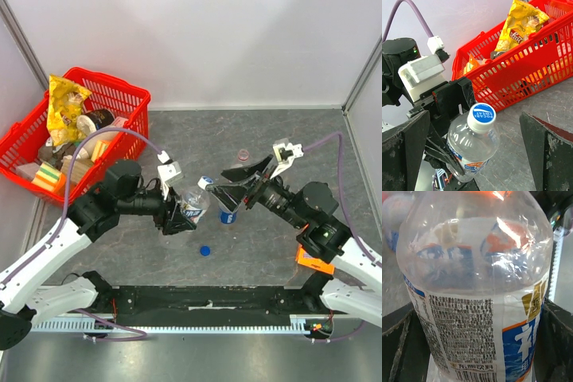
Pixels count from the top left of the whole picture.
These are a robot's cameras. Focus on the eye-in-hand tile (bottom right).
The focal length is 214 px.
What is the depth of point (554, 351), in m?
0.092
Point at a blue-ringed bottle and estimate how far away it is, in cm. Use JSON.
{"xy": [403, 193], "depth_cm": 21.7}
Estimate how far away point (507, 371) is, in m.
0.095
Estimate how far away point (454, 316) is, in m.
0.077
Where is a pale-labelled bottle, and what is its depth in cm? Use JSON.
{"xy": [476, 297], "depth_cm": 7.2}
